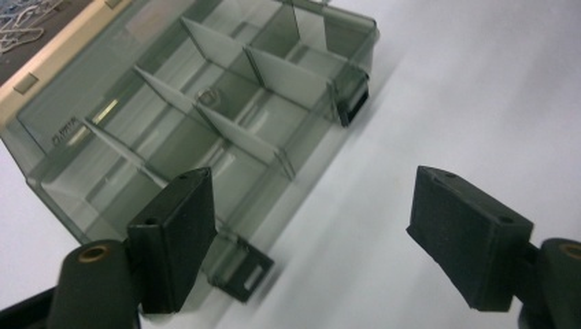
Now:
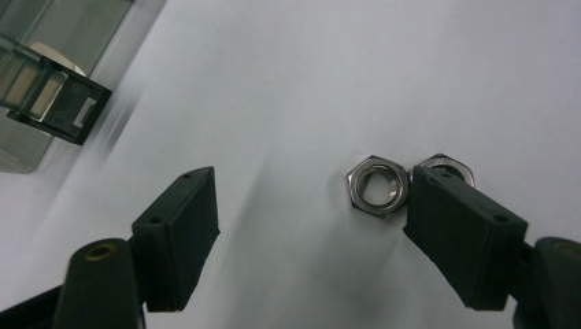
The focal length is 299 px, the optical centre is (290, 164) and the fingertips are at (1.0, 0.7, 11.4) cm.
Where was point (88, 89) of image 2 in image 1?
[257, 258]
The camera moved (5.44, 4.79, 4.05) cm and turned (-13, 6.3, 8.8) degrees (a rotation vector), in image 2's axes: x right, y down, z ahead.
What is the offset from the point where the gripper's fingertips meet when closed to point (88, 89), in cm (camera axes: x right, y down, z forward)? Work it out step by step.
Same point in image 1: (257, 258)
Lens distortion: small
With the camera's turn undone = (257, 258) rotated by (13, -6.3, -8.8) degrees = (235, 195)
Shift in x = 235 - 88 = 147 px
Pixels from centre = 235 - 290 = -55 px
Depth = (focal length · move right - pixels from centre · move ahead) / shift = (299 · 5.44 - (-55) · 4.05) / 147 = (1626.56 - (-222.75)) / 147 = 1849.31 / 147 = 12.6 cm
Right of the camera = (x - centre x) · depth / focal length = (88 - 290) · 12.6 / 299 = -8.5 cm
Down from the camera = (y - centre y) · depth / focal length = (89 - 164) · 12.6 / 299 = -3.2 cm
From the fingertips = (right, down, depth) - fingertips = (-8.5, -3.2, 12.6) - (1.0, 0.7, 11.4) = (-9.5, -3.9, 1.2) cm
Is that point where the fingertips would close? no
